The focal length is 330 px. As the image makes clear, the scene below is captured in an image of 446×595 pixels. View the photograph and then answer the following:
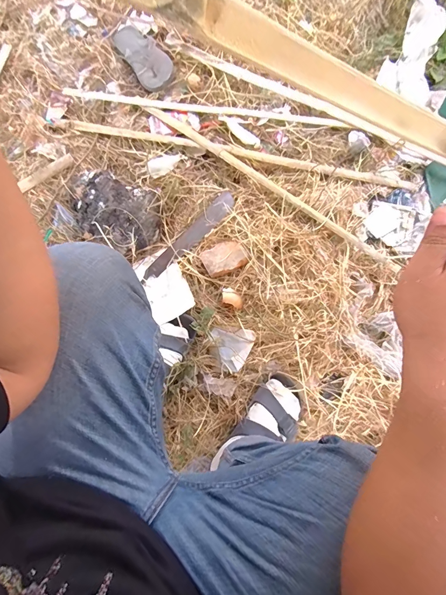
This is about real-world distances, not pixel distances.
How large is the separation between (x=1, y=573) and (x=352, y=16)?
4.231ft

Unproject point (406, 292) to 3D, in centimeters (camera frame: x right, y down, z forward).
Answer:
(15.9, -0.4, 28.6)

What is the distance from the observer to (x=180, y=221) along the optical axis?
2.593 feet

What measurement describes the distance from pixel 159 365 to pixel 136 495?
0.14 meters

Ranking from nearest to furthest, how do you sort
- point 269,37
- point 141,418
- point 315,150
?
point 269,37
point 141,418
point 315,150

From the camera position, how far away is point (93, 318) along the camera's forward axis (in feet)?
1.10

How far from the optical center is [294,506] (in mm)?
326

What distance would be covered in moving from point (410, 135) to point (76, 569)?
43.5 centimetres

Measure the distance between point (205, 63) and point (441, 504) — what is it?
3.564 feet

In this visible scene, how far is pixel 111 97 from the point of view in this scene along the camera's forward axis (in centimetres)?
91.6

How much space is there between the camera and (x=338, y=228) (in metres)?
0.76

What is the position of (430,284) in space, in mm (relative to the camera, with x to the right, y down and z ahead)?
(172, -10, 273)

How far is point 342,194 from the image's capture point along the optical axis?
0.80 meters

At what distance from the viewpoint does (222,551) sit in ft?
1.06

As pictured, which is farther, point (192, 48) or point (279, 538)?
point (192, 48)

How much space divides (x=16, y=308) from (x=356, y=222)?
74.1 cm

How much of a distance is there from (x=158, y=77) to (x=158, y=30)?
7.35 inches

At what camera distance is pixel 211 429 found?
68.7 centimetres

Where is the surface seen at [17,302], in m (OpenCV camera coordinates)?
(-0.151, 0.004, 0.243)

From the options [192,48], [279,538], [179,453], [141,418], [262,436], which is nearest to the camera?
[279,538]

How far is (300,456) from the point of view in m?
0.36

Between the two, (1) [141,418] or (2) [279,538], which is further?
(1) [141,418]

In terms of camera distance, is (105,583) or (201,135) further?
(201,135)
